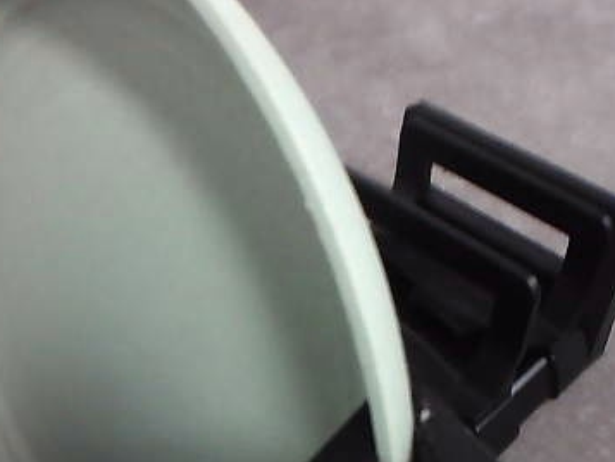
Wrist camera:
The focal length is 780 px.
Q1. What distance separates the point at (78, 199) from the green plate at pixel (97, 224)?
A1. 0.007 m

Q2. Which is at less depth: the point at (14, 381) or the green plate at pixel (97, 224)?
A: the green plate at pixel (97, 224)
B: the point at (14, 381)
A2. A

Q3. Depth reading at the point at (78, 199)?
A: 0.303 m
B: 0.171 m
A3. B

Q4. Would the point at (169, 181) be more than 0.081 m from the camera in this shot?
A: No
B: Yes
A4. B

